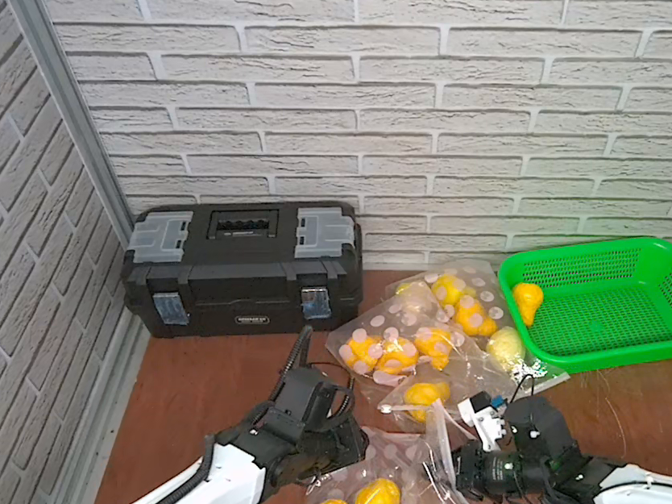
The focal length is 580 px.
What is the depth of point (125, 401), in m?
1.031
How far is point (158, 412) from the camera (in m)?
1.014
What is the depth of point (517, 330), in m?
1.031
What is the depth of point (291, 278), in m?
0.990
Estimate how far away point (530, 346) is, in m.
0.986
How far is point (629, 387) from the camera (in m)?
1.055
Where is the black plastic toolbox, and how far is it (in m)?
(245, 268), 0.984 m
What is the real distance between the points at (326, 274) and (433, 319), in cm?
20.6
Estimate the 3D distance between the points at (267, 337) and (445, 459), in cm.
46.6
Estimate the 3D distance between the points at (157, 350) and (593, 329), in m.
0.830
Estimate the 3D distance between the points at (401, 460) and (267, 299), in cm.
36.6
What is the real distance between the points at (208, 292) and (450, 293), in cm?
44.0
